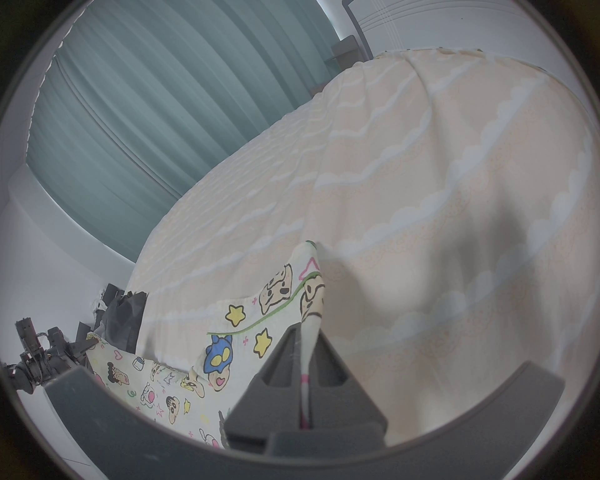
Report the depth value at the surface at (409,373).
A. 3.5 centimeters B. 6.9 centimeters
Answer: B
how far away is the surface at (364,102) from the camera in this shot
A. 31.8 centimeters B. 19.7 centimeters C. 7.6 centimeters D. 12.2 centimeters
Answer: B
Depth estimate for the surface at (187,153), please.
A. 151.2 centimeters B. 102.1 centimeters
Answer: B
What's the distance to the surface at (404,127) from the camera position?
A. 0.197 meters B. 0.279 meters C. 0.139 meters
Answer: C
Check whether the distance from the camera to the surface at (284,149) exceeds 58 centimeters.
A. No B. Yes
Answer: A
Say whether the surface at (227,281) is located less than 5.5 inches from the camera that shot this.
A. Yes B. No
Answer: B
